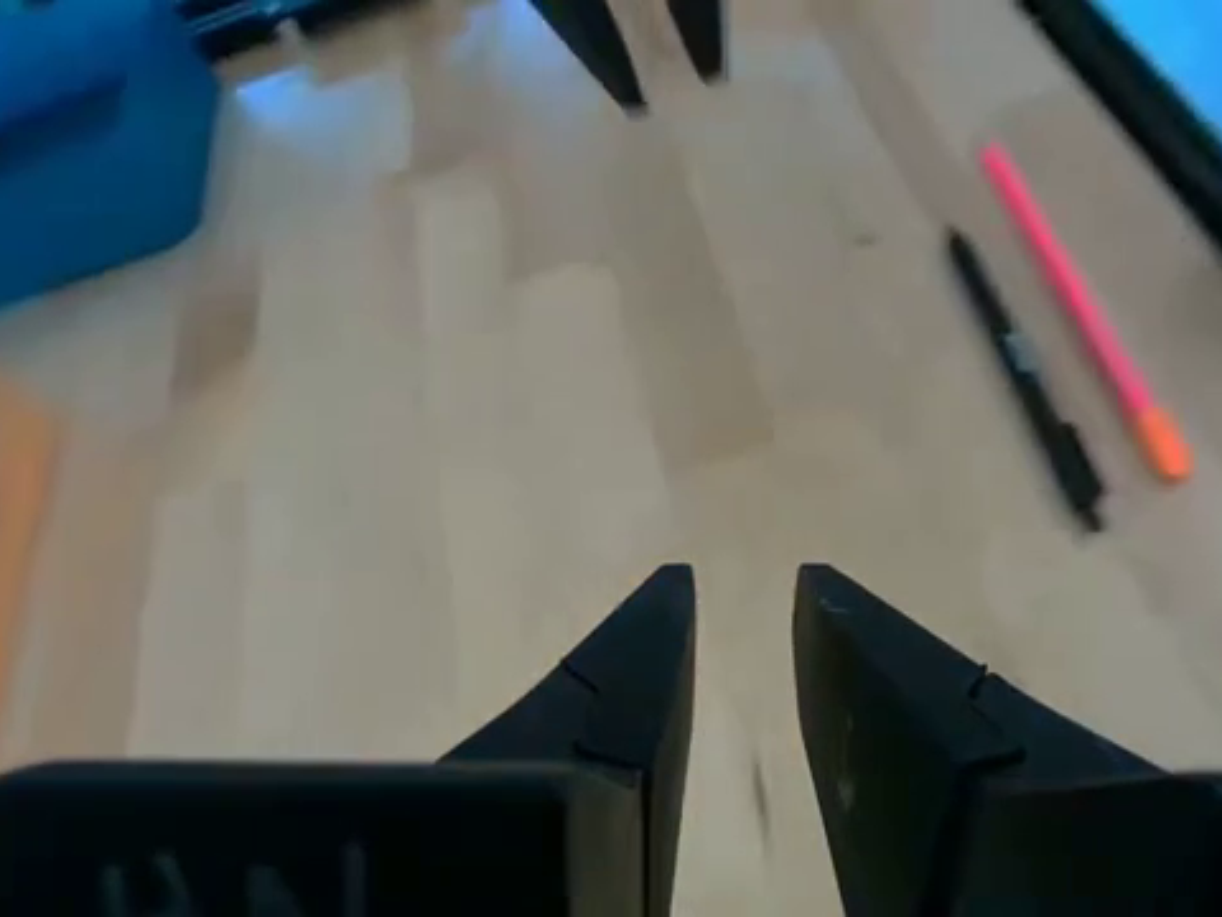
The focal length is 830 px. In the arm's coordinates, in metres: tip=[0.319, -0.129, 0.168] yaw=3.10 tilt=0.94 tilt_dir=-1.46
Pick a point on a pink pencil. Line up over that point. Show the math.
Pink pencil: pixel (1159, 436)
Going straight down, the gripper lands at: (822, 832)
Error right in the image ~ 0.129 m
Error up in the image ~ 0.120 m
Image right, in the arm's axes = (cos(yaw), sin(yaw)) = (cos(3.10), sin(3.10)) = (-0.999, 0.042)
Image up, in the arm's axes = (-sin(yaw), cos(yaw)) = (-0.042, -0.999)
Move = error right * image right + error up * image up = 0.129 * (-0.999, 0.042) + 0.120 * (-0.042, -0.999) = (-0.134, -0.114) m
Goal = tip + move = (0.319, -0.129) + (-0.134, -0.114) = (0.185, -0.243) m
Length of the move = sqrt((-0.134)**2 + (-0.114)**2) = 0.176 m
Lined up to begin with (within 0.02 m)? 0.176 >= 0.02, so no
